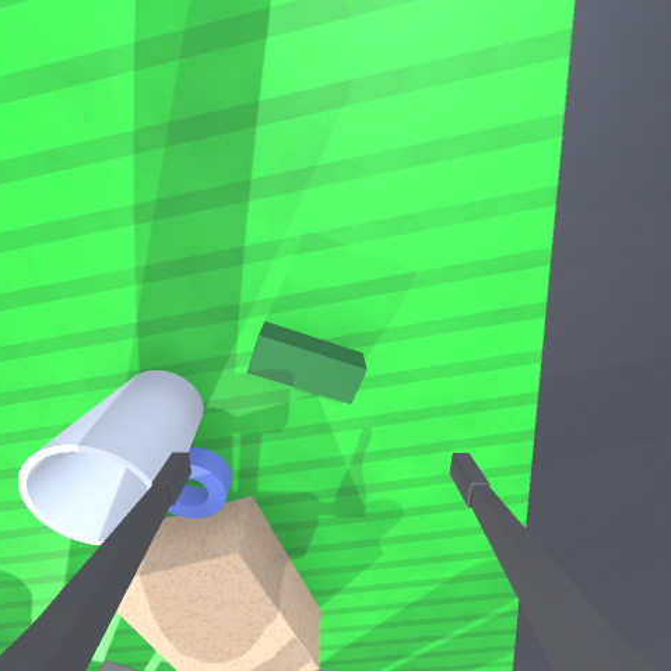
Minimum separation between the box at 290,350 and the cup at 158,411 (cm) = 5
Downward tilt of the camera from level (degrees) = 66
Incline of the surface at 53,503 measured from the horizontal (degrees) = 86
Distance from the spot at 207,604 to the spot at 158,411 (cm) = 19
